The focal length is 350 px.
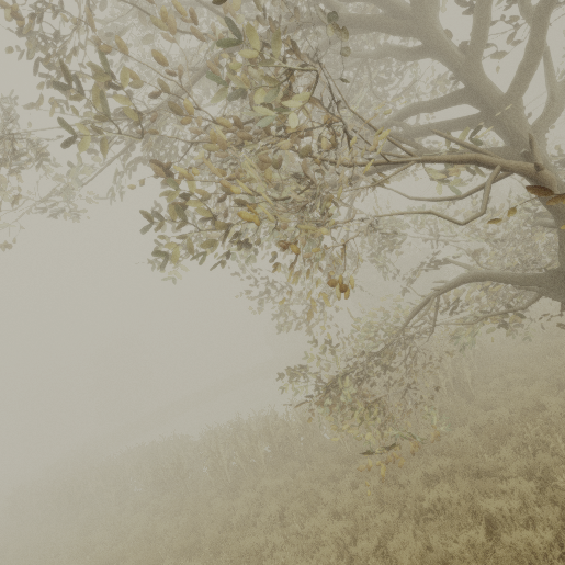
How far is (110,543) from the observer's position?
38.4 feet

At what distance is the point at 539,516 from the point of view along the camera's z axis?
19.1ft

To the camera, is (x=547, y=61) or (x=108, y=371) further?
(x=108, y=371)

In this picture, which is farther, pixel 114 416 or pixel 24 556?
pixel 114 416

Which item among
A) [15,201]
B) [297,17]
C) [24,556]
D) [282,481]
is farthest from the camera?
[24,556]

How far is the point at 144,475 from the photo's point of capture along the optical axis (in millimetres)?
15008

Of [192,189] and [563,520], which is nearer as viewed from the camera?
[192,189]

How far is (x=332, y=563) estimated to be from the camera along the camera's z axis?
22.0ft

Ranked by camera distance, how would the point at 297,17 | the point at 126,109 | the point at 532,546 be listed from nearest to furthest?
the point at 126,109, the point at 297,17, the point at 532,546

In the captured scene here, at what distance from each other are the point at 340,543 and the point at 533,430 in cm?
479

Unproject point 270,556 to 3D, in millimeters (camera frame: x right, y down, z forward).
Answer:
(-282, 5842, 7498)

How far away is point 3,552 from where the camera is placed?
15.7 m

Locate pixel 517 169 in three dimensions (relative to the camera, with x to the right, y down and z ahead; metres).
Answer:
(2.74, -1.33, 4.23)

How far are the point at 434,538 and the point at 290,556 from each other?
2.96m

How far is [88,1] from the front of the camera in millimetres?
3537

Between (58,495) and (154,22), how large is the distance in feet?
74.7

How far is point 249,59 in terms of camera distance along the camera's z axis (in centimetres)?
344

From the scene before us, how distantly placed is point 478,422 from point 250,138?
982cm

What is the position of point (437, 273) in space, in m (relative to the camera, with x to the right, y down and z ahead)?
(13.42, -0.77, 31.27)

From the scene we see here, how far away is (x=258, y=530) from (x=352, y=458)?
3643 mm

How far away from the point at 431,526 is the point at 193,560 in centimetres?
588

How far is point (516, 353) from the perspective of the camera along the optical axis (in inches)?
558
